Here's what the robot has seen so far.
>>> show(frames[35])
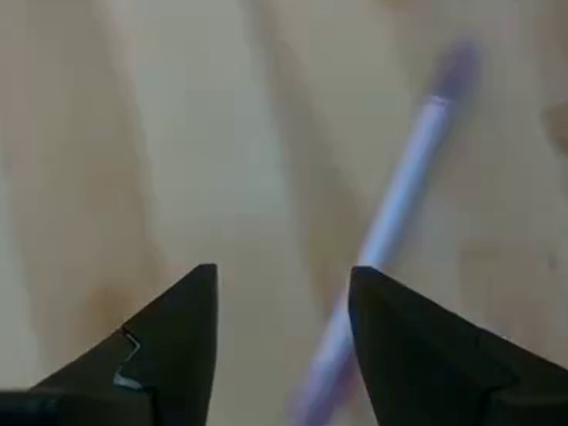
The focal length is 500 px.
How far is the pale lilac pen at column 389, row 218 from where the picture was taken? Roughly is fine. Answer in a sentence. The distance from the camera to the pale lilac pen at column 389, row 218 is 16 centimeters.
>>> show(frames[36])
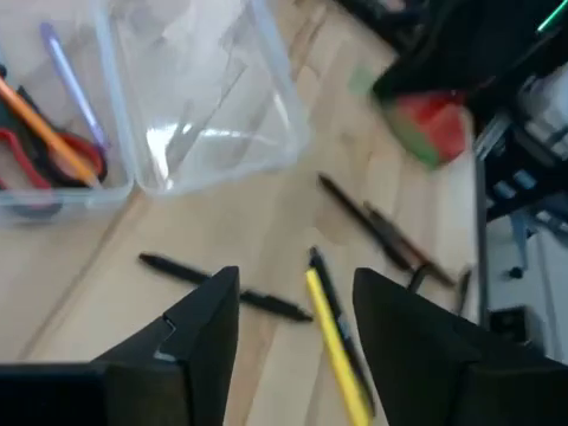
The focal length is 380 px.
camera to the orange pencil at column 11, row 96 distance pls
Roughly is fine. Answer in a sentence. The orange pencil at column 11, row 96 has a depth from the camera of 25 centimeters.
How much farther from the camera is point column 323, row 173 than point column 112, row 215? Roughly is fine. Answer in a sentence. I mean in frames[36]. Compared with point column 112, row 215, point column 323, row 173 is farther from the lens by 14 centimeters.
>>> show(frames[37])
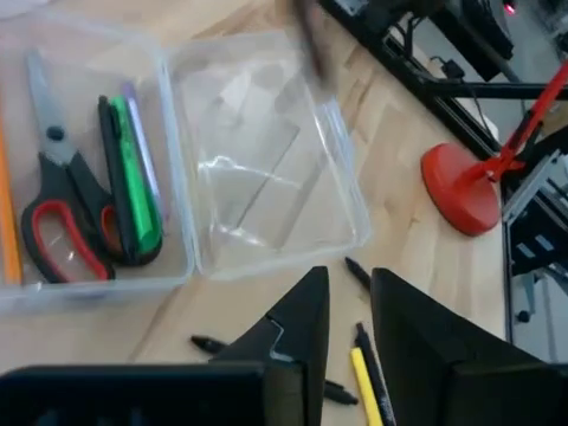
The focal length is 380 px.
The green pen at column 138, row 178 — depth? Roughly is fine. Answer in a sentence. The green pen at column 138, row 178 lies at roughly 29 centimeters from the camera.
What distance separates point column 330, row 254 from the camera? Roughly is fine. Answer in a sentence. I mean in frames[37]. Point column 330, row 254 appears at a camera distance of 36 centimeters.
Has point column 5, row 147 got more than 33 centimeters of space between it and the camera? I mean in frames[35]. Nope.
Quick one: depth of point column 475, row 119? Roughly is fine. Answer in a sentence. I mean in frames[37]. The distance from the camera to point column 475, row 119 is 66 centimeters.
